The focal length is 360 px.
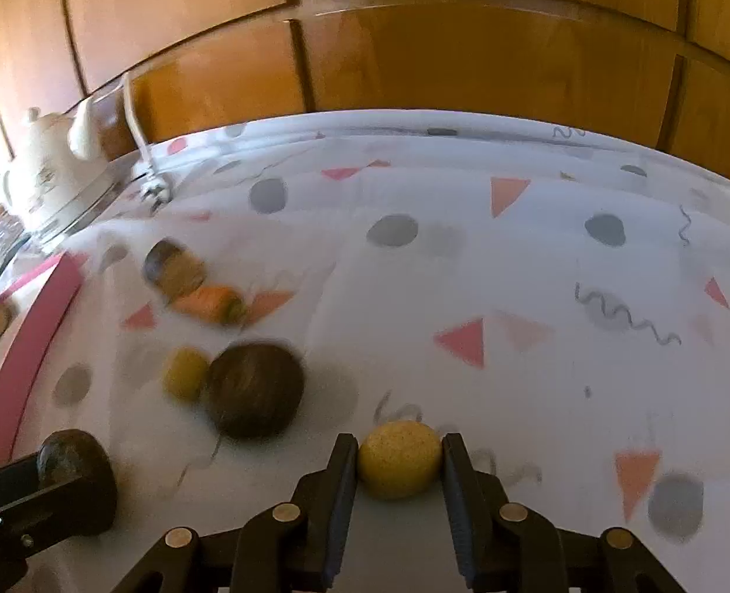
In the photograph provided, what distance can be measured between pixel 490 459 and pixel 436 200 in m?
0.16

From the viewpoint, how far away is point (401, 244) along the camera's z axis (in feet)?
0.67

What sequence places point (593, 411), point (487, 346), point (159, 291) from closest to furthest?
point (593, 411) → point (487, 346) → point (159, 291)

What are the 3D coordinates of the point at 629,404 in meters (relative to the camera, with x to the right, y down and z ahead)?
(0.112, 0.042, 0.117)

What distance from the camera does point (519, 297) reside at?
0.551 feet

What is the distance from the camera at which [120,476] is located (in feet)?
0.38

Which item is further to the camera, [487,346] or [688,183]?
[688,183]

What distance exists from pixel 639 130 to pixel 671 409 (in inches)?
12.37

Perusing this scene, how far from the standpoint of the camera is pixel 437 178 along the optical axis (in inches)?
8.62

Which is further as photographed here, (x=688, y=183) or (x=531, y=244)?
(x=688, y=183)

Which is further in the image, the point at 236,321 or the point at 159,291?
the point at 159,291

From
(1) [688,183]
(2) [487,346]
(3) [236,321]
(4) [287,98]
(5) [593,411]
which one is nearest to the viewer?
(5) [593,411]

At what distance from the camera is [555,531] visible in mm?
60

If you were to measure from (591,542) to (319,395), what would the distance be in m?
0.11

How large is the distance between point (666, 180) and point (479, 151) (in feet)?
0.62

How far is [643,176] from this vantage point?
0.24 meters

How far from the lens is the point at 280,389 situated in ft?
0.40

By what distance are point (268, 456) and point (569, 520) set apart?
113 mm

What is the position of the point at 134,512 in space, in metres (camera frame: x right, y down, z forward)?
(-0.098, 0.082, 0.105)

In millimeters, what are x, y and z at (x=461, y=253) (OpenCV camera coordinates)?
(53, -25, 195)

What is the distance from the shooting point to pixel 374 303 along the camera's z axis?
177 mm

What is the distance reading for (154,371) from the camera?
6.27 inches

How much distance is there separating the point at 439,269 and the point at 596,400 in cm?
10.3
